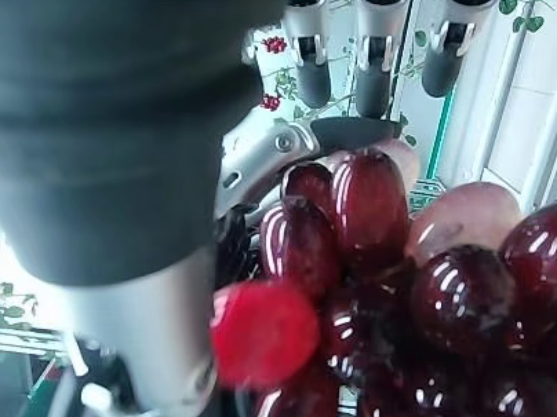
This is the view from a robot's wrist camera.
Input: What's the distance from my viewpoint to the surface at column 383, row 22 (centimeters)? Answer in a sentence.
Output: The surface at column 383, row 22 appears at a camera distance of 15.3 cm.
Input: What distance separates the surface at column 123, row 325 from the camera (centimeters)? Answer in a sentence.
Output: Looking through the camera, the surface at column 123, row 325 is about 7.2 cm away.
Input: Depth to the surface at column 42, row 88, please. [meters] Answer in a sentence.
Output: The surface at column 42, row 88 appears at a camera distance of 0.050 m.
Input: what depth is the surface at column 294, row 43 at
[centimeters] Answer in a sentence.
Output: The depth of the surface at column 294, row 43 is 16.7 cm.
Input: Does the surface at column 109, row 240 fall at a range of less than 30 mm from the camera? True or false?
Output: false
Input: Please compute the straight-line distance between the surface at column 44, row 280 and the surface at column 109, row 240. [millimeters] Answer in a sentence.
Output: As the crow flies, the surface at column 44, row 280 to the surface at column 109, row 240 is 14 mm.
